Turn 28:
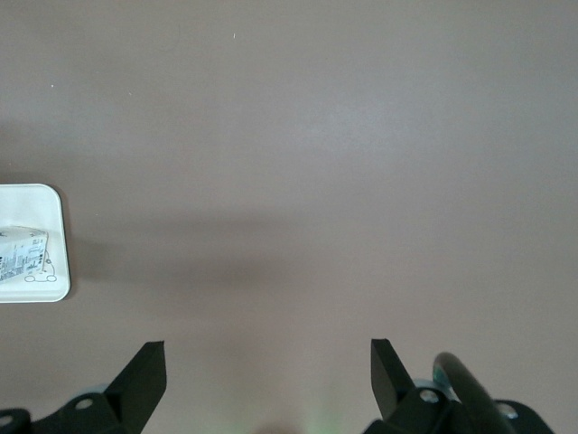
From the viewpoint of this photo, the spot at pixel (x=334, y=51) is 58 centimeters away.
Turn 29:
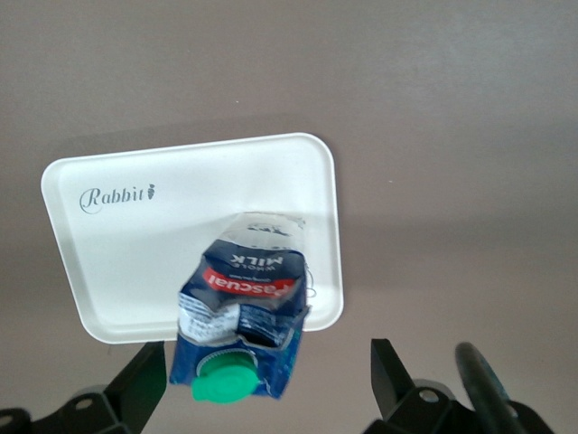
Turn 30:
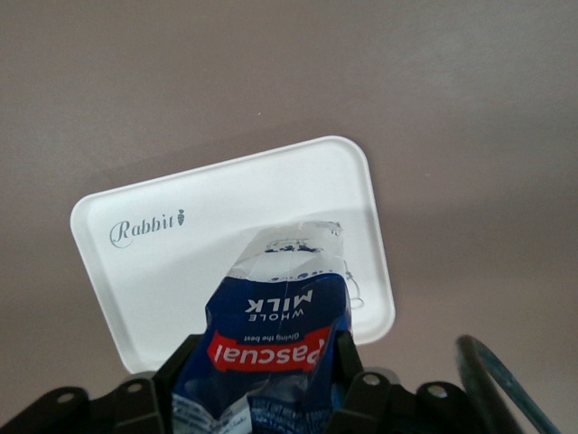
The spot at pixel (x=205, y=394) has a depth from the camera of 12 centimeters.
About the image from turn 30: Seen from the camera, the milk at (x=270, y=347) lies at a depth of 14 centimeters.
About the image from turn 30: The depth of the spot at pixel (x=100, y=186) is 36 centimeters.
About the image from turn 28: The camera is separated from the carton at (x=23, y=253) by 59 centimeters.
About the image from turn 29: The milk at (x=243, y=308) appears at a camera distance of 19 centimeters.
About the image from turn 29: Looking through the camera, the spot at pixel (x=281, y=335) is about 19 centimeters away.
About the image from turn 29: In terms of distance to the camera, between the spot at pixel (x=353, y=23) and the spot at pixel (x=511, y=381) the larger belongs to the spot at pixel (x=511, y=381).
